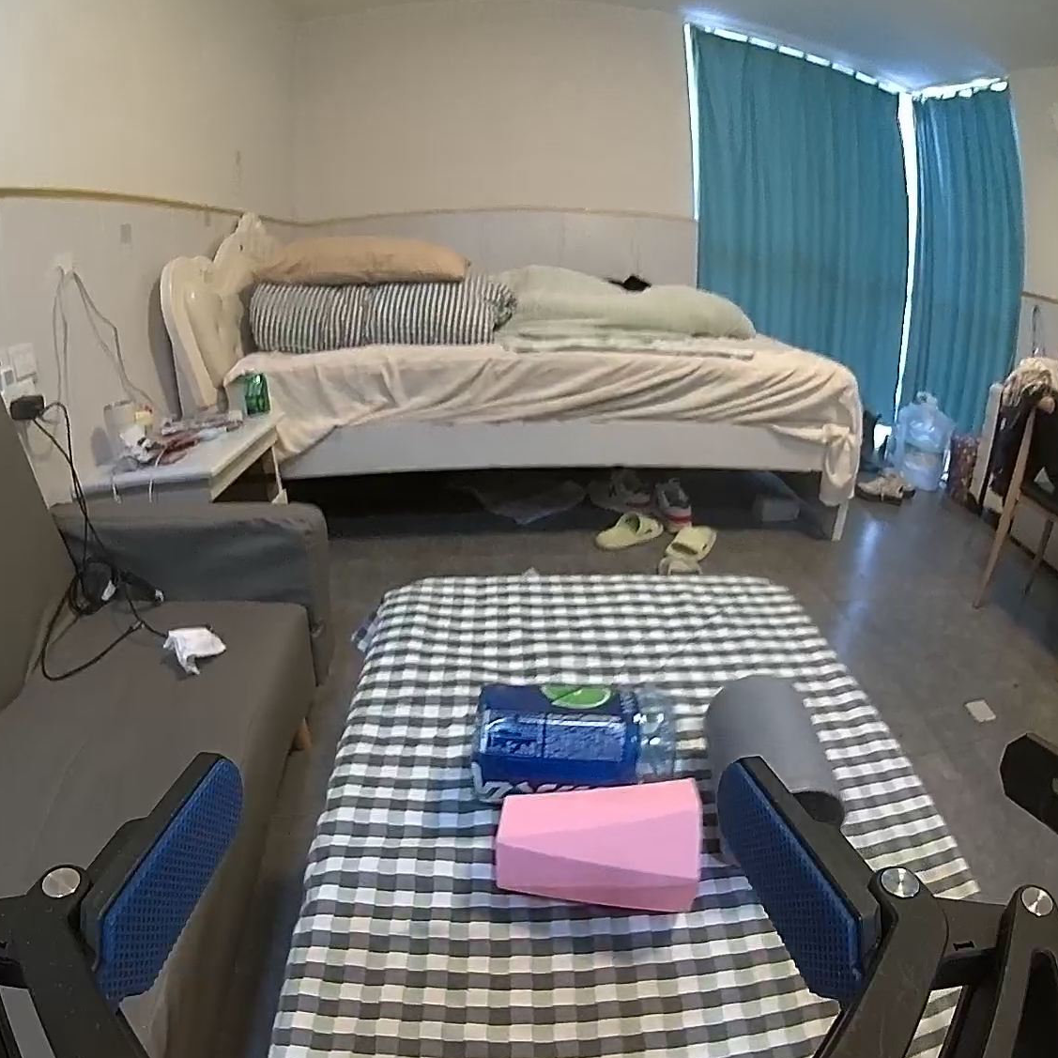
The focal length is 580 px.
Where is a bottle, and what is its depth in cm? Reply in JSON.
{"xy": [539, 738], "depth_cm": 29.5}
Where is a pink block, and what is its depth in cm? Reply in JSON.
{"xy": [622, 848], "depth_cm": 23.9}
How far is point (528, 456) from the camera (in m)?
1.615
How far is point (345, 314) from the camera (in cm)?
160.3
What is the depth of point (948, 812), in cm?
77.1
